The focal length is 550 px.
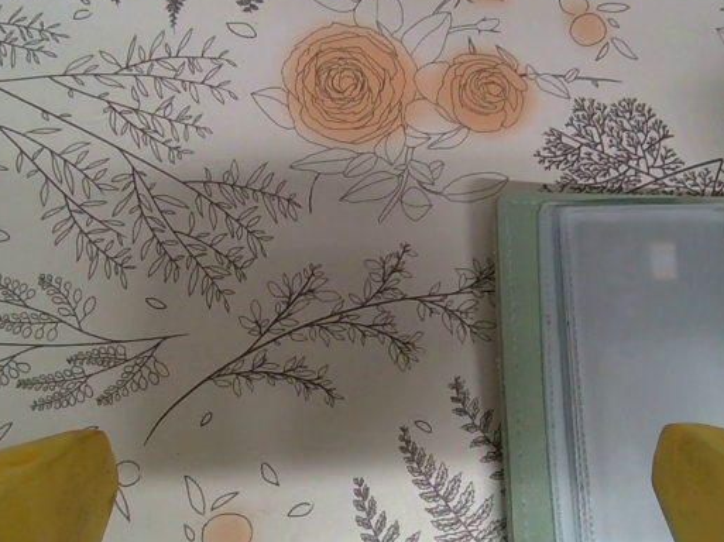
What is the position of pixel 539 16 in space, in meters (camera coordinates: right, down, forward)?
(0.057, -0.082, 0.172)

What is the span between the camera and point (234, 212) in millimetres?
156

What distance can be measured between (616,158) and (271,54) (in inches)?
4.34

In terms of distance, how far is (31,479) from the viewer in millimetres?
76

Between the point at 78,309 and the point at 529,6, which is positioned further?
the point at 529,6

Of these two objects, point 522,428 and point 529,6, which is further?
point 529,6

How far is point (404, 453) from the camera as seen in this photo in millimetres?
151

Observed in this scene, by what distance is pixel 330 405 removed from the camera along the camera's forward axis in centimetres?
15.1

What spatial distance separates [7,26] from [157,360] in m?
0.11

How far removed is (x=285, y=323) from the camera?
0.502ft

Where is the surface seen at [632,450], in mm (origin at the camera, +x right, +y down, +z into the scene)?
(73, 48, 147)

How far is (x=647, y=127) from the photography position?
0.17 m

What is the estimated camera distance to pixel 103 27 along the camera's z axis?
0.525ft

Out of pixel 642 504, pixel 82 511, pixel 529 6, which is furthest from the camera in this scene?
pixel 529 6

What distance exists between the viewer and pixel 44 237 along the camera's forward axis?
151 mm

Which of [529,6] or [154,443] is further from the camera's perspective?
[529,6]

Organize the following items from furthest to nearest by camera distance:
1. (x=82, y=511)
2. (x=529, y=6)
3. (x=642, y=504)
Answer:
(x=529, y=6)
(x=642, y=504)
(x=82, y=511)

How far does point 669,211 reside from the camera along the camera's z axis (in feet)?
0.51

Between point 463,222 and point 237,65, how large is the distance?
0.08 metres

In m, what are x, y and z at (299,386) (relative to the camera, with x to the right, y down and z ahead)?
(-0.017, 0.031, 0.151)

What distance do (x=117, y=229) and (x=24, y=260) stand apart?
2.5 centimetres

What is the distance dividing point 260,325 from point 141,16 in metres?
0.10

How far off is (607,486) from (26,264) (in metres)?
0.17
